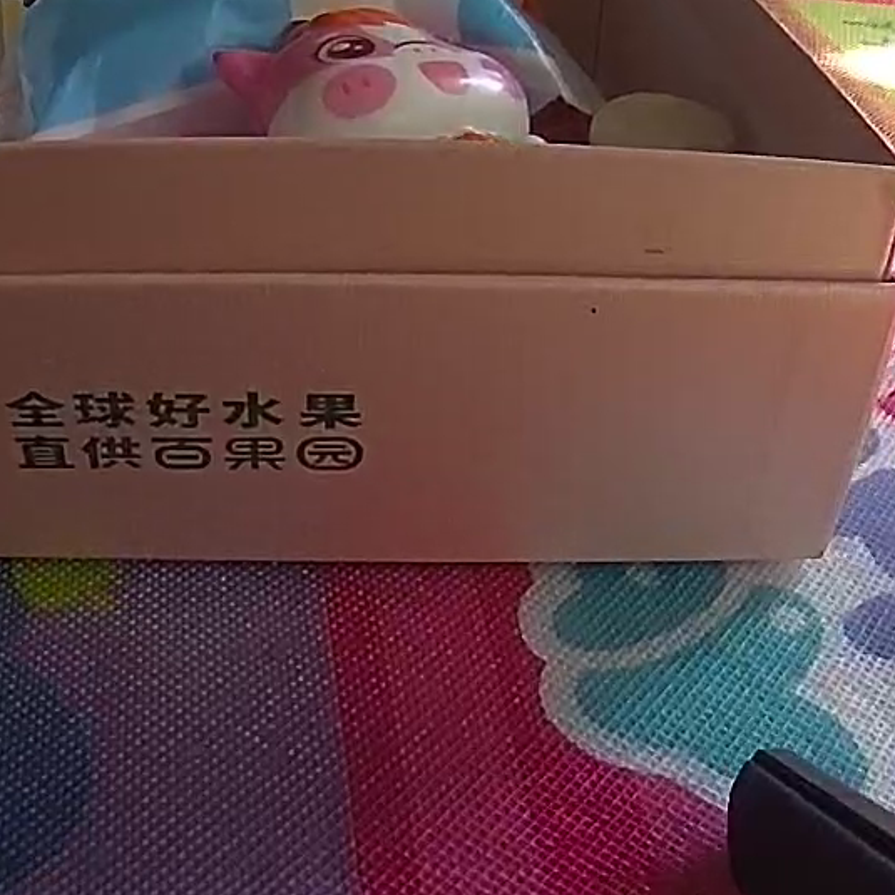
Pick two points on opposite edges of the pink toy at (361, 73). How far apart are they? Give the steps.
Real size: about 5.2 cm
Opposite edges: (219, 71), (514, 76)
Size in pixels = sqrt((514 - 219)^2 + (76 - 71)^2) = 295 px
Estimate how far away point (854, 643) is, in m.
0.177
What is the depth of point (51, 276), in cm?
15.8
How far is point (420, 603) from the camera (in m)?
0.184
